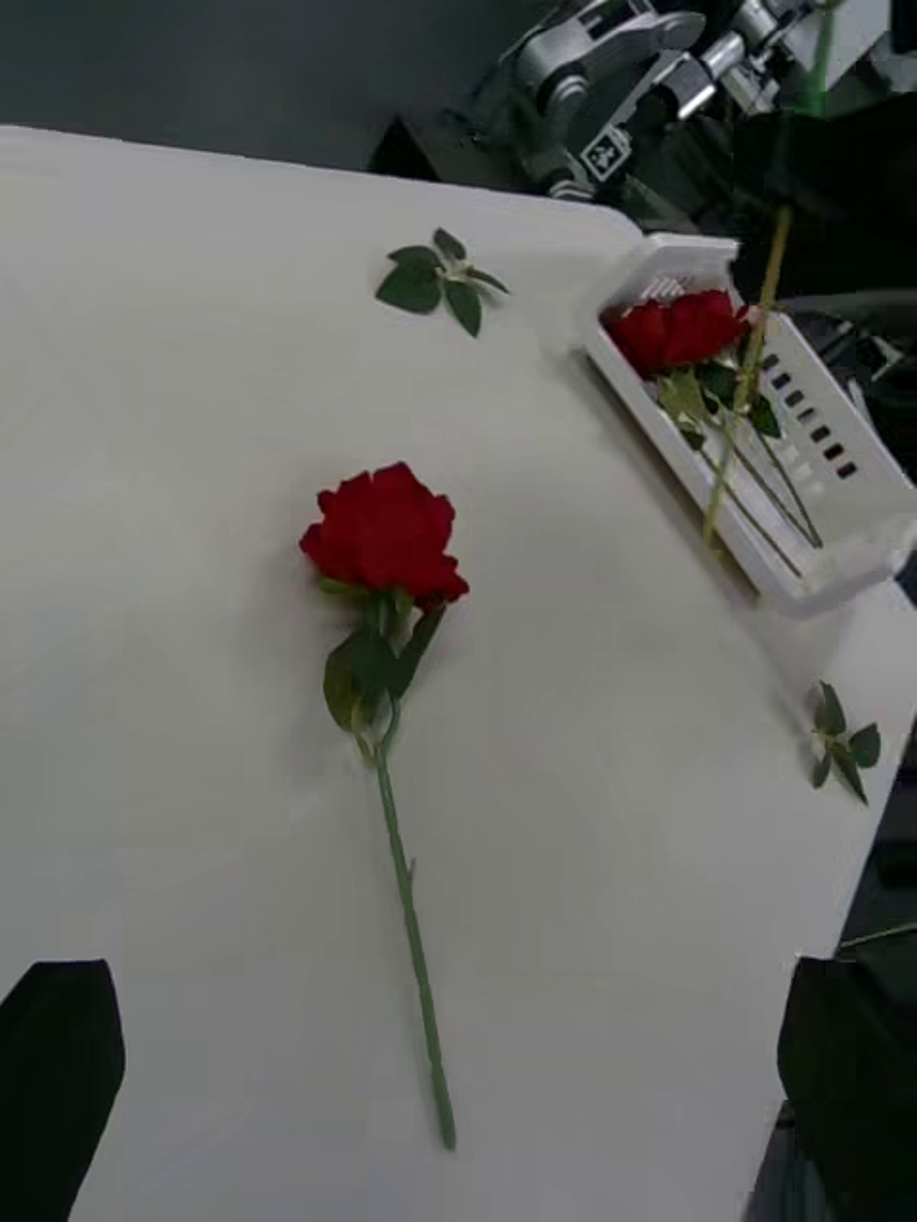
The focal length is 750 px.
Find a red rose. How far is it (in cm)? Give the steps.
Location: (390, 527)
Endpoints: (378, 588), (406, 465)
Size in pixels = sqrt((406 - 378)^2 + (588 - 465)^2) = 126 px
Physical size: about 6.4 cm
Distance = focal length * physical size / size in pixels = 750 * 6.4 / 126 = 38.1 cm
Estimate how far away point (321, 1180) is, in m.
0.28
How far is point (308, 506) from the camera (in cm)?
43.5
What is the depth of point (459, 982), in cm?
35.1
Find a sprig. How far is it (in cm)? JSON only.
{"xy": [415, 277], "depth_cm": 61.0}
